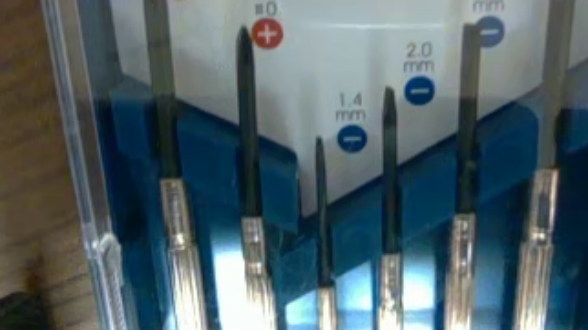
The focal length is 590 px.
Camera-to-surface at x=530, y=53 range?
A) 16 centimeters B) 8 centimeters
B) 8 centimeters
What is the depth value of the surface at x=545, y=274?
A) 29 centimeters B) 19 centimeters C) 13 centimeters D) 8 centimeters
D) 8 centimeters
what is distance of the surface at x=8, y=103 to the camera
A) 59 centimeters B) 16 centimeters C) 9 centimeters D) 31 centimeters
C) 9 centimeters
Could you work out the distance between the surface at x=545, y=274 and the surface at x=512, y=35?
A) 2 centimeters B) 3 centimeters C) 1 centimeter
B) 3 centimeters
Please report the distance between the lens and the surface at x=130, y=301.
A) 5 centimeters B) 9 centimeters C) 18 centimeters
B) 9 centimeters
